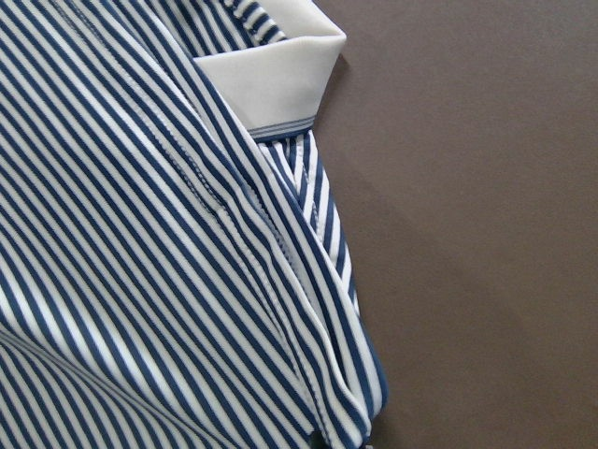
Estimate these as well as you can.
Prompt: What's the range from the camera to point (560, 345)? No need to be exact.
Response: about 0.18 m

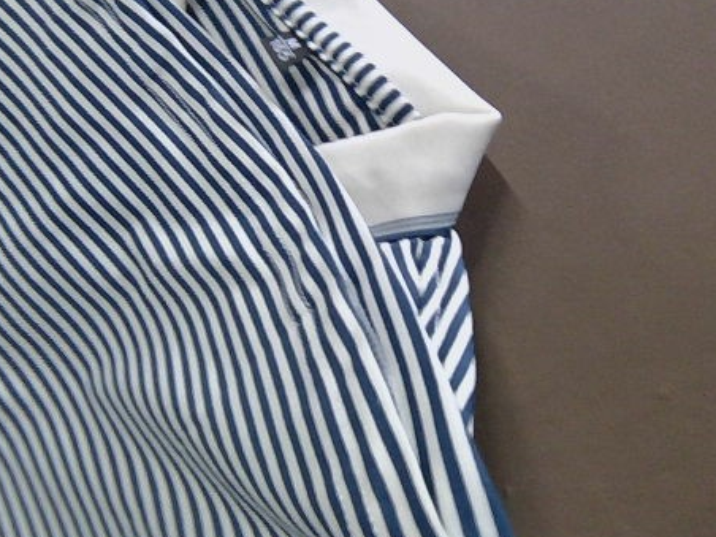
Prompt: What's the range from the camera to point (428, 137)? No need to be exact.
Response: about 0.26 m

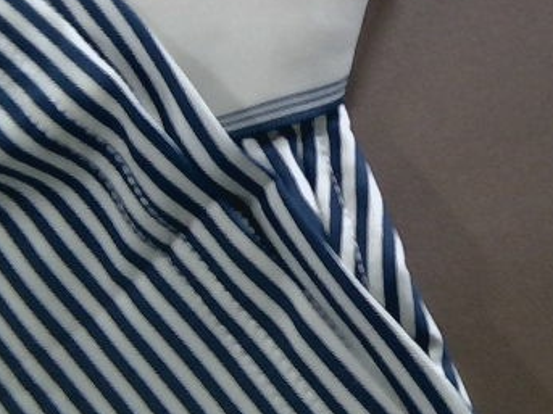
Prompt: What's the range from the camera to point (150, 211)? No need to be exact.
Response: about 0.17 m

